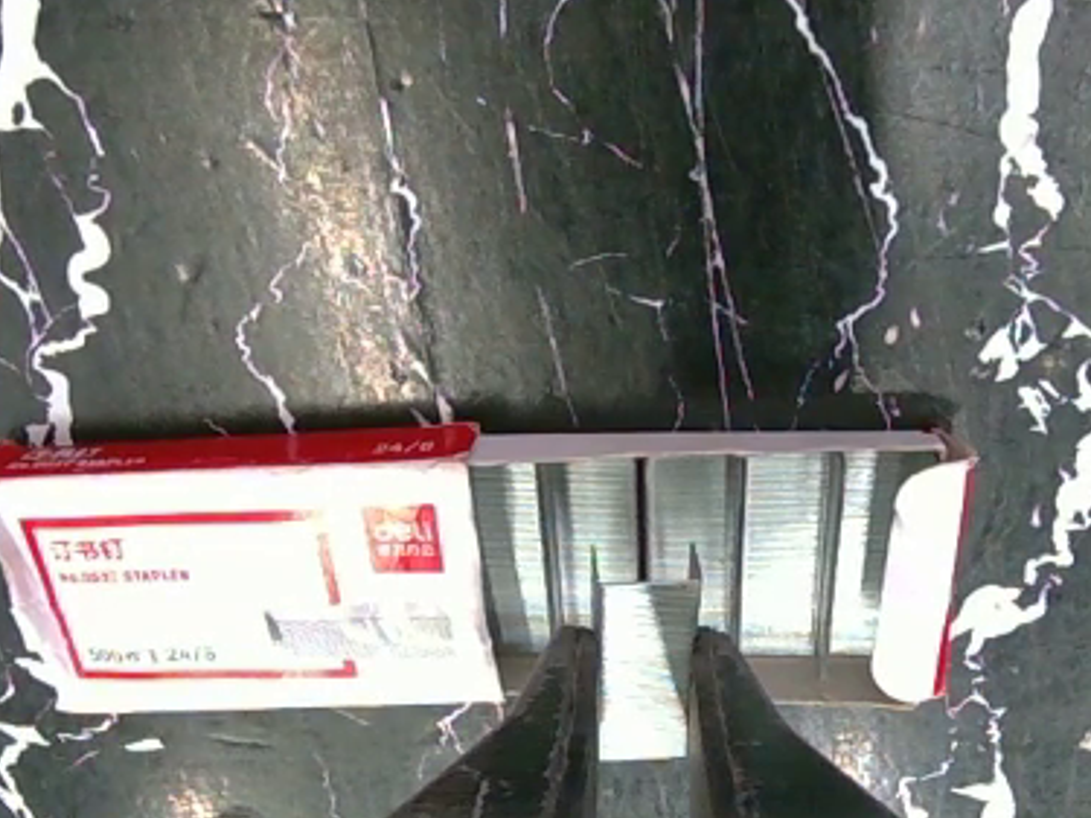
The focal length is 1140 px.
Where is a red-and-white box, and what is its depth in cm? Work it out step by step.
Location: (295, 569)
Opposite edges: (10, 584), (478, 562)
Size in the image = sqrt((478 - 10)^2 + (584 - 562)^2) = 469 px
True size ≈ 6.6 cm
Distance from the camera = focal length * true size / size in the image = 1140 * 6.6 / 469 = 16.0 cm
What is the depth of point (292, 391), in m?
0.154
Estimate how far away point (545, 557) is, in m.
0.157
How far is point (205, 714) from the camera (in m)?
0.181
